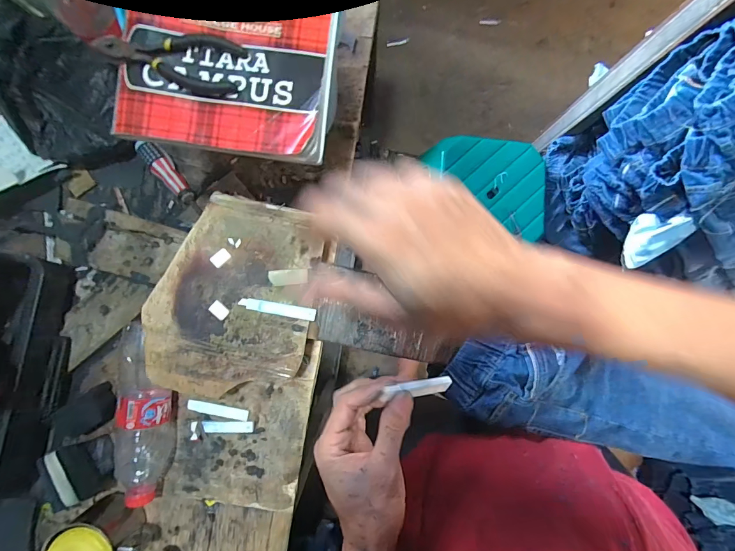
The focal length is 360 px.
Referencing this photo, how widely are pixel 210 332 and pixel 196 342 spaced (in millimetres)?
20

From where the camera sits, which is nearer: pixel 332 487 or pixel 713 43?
pixel 332 487

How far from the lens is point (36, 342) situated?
1.430 ft

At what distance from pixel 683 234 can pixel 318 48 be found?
2.150 feet

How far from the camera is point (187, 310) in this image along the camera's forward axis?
43.3 centimetres

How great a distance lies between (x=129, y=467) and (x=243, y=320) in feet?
0.793

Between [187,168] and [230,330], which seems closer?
[230,330]

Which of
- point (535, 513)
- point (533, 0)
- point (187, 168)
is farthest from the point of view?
point (533, 0)

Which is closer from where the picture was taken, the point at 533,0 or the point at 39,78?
the point at 39,78

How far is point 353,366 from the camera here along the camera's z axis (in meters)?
1.298

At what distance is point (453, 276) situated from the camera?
0.191m

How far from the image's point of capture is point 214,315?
0.430 meters

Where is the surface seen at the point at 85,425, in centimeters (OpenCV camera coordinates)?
(-37.8, 20.1, 47.7)

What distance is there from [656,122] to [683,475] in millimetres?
724

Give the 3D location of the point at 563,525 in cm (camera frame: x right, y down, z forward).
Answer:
(16.5, 21.0, 29.9)

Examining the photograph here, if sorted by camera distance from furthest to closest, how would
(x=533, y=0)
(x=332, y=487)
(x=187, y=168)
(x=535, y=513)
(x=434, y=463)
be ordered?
(x=533, y=0)
(x=187, y=168)
(x=434, y=463)
(x=535, y=513)
(x=332, y=487)

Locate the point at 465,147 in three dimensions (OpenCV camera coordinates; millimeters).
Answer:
(249, -326, 906)

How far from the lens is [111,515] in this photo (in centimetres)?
45.5

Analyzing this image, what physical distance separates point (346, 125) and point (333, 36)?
190 millimetres

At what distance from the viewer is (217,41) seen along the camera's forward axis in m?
0.302

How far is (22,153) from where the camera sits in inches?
19.64

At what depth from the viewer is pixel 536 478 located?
350 mm

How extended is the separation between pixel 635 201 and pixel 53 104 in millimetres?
934
